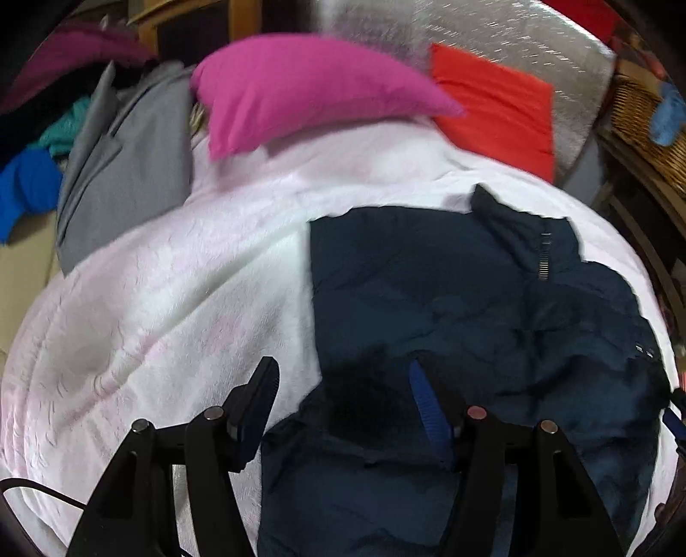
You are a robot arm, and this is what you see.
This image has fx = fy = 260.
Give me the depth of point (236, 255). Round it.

10 inches

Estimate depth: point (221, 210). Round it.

12 inches

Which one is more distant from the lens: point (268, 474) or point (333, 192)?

point (333, 192)

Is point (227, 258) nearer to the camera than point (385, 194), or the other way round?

point (227, 258)

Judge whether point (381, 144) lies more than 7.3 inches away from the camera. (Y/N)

Y

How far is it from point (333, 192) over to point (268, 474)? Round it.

13 inches

